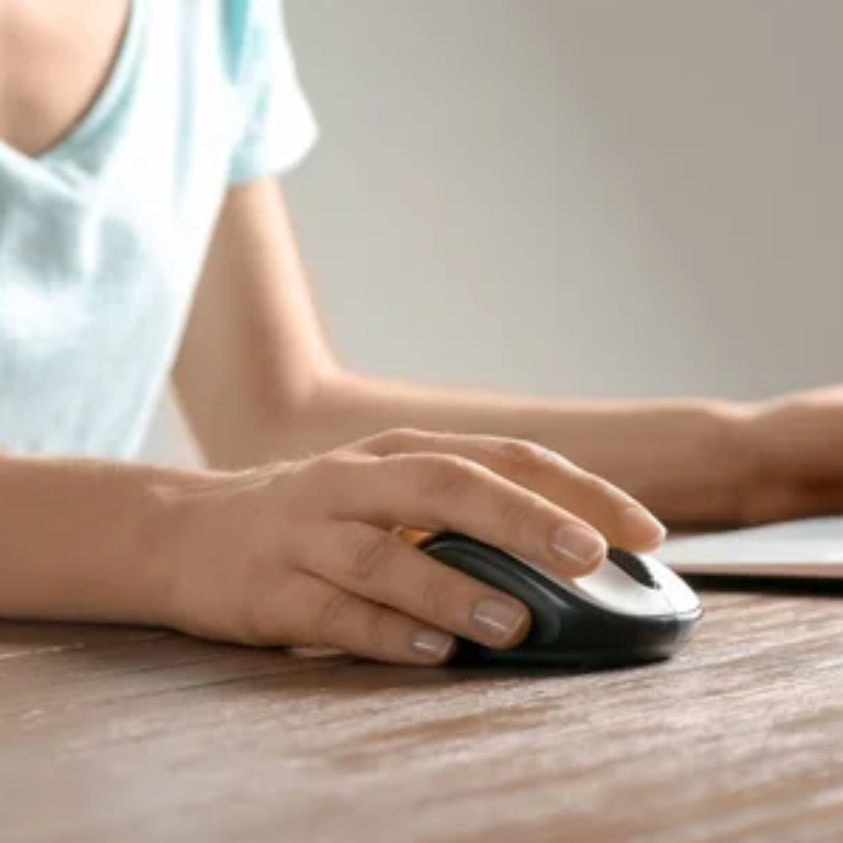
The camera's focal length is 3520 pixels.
Prompt: How much distance separates the camera from the computer mouse, in centimeters? Write numbers in words.
Response: One hundred fifteen centimetres.

Prompt: Given point (590,627) and point (305,415), return the one closer to the camera.
Response: Point (590,627).

Prompt: Let me know the depth of point (672,486). (in centimeters) Write numbers in words.
Response: One hundred sixty-two centimetres.

Prompt: In this picture, how far from the camera is point (241,77), in centimeters? Write numbers in words.
Response: One hundred ninety-three centimetres.

Prompt: Distance between point (590,627) and point (241,77) please
(in centimeters) Write numbers in words.
Response: Eighty-four centimetres.

